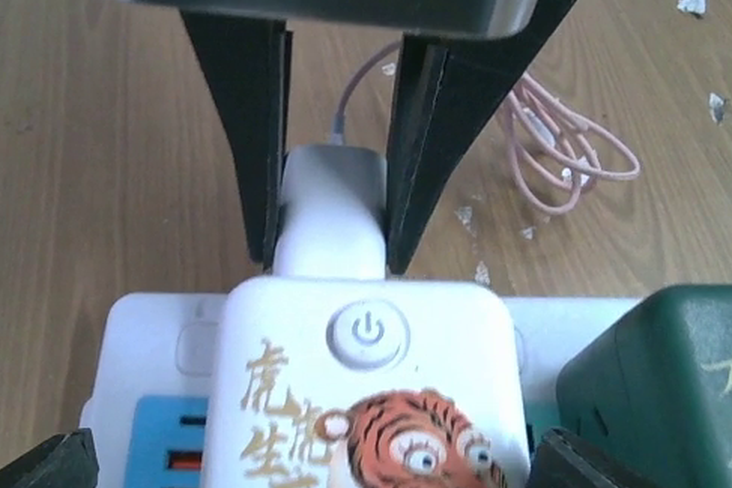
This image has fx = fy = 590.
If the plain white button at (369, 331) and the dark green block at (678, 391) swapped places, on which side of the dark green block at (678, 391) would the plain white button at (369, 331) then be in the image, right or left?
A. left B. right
B

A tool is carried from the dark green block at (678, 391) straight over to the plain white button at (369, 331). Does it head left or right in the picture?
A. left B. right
A

